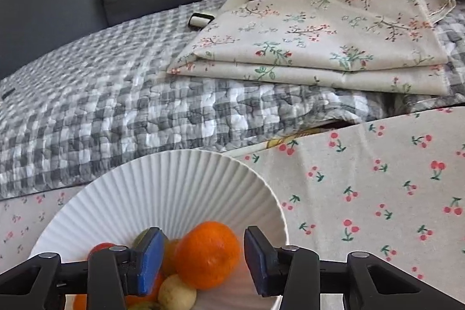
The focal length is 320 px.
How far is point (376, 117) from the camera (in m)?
0.274
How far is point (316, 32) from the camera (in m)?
0.347
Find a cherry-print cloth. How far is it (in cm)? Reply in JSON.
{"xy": [444, 192], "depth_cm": 19.0}
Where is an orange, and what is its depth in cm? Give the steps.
Position in the image: (207, 255)
Edge pixels: (186, 235), (228, 276)
Span in the image = √((228 - 186)² + (276 - 235)²) = 59 px
Actual span ≈ 3.5 cm
Depth = focal length × actual span / span in the image = 320 × 3.5 / 59 = 19.0 cm
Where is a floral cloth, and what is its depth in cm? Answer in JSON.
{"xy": [360, 27], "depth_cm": 32.8}
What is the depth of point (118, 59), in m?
0.496
